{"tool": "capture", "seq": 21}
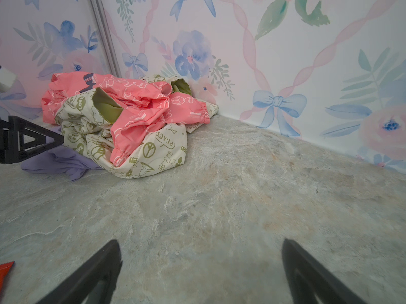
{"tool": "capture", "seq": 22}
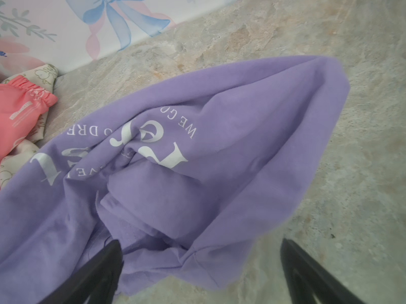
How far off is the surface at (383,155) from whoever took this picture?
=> approximately 18.5 cm
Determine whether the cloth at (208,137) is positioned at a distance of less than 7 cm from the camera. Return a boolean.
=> false
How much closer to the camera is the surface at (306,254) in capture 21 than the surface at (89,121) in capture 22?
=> 7.6 cm
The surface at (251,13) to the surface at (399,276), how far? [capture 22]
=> approximately 38.3 cm
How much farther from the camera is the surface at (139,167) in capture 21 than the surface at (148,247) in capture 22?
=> 17.7 cm
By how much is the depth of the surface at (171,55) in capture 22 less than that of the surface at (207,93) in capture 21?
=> 28.2 cm
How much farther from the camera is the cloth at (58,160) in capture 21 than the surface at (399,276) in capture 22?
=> 22.0 cm
